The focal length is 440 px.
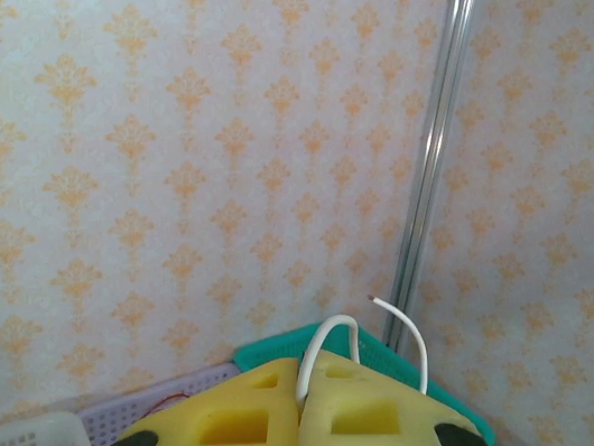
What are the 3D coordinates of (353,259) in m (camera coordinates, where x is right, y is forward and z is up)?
(0.110, 0.860, -0.071)

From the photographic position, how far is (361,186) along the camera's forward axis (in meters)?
0.802

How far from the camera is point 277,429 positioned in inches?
2.59

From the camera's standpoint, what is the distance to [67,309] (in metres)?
0.572

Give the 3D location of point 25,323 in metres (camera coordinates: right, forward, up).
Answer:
(-0.336, 0.547, -0.124)

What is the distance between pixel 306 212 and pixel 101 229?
325 millimetres

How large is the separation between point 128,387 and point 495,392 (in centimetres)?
64.8

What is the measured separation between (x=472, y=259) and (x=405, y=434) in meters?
0.829

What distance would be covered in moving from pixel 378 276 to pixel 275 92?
0.463 meters

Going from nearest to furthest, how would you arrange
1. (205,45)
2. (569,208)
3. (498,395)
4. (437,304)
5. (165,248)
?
(205,45) < (165,248) < (569,208) < (498,395) < (437,304)

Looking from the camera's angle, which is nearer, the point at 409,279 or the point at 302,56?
the point at 302,56

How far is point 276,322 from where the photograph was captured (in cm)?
79.8

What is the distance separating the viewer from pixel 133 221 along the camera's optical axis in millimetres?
582

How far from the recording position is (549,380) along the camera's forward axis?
73.5cm

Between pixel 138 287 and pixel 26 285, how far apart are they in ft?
0.448

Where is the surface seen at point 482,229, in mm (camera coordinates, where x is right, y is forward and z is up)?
(341, 803, -11)

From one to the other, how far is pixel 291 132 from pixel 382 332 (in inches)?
21.47

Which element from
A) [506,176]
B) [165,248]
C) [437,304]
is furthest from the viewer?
[437,304]

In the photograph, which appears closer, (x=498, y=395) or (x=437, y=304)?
(x=498, y=395)

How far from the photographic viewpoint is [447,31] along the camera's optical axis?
0.777 m

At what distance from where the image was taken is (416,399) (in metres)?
0.070

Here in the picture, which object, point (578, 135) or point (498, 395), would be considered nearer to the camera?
point (578, 135)

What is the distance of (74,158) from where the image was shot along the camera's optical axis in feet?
1.685
